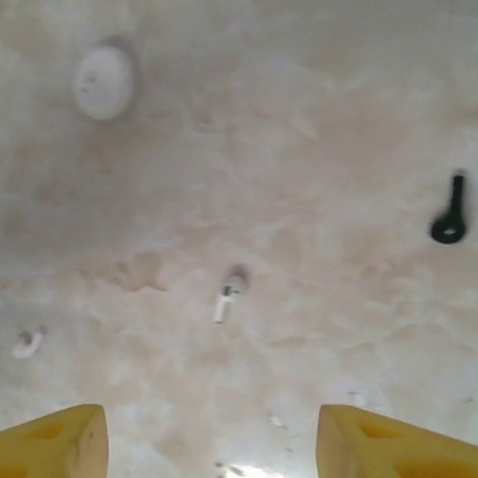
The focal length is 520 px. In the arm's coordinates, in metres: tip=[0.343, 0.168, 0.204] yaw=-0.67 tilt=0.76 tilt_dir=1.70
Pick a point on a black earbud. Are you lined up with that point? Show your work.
Black earbud: pixel (449, 228)
Where the gripper would land if lowered straight down: (431, 322)
Error right in the picture ≈ 0.010 m
Error up in the picture ≈ 0.045 m
Picture right, in the arm's axes = (cos(yaw), sin(yaw)) = (cos(-0.67), sin(-0.67)) = (0.784, -0.621)
Picture up, in the arm's axes = (-sin(yaw), cos(yaw)) = (0.621, 0.784)
Move = error right × picture right + error up × picture up = 0.010 × (0.784, -0.621) + 0.045 × (0.621, 0.784) = (0.036, 0.029) m
Target = tip + move = (0.343, 0.168) + (0.036, 0.029) = (0.379, 0.197) m
Distance to move = √(0.036² + 0.029²) = 0.046 m
Lined up (within 0.02 m)? 0.046 ≥ 0.02, so no
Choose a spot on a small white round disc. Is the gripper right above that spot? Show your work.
Small white round disc: pixel (105, 84)
Where the gripper would land if lowered straight down: (431, 322)
Error right in the picture ≈ -0.193 m
Error up in the picture ≈ 0.147 m
Picture right, in the arm's axes = (cos(yaw), sin(yaw)) = (cos(-0.67), sin(-0.67)) = (0.784, -0.621)
Picture up, in the arm's axes = (-sin(yaw), cos(yaw)) = (0.621, 0.784)
Move = error right × picture right + error up × picture up = -0.193 × (0.784, -0.621) + 0.147 × (0.621, 0.784) = (-0.060, 0.235) m
Target = tip + move = (0.343, 0.168) + (-0.060, 0.235) = (0.283, 0.403) m
Distance to move = √((-0.060)² + 0.235²) = 0.243 m
Lined up (within 0.02 m)? 0.243 ≥ 0.02, so no
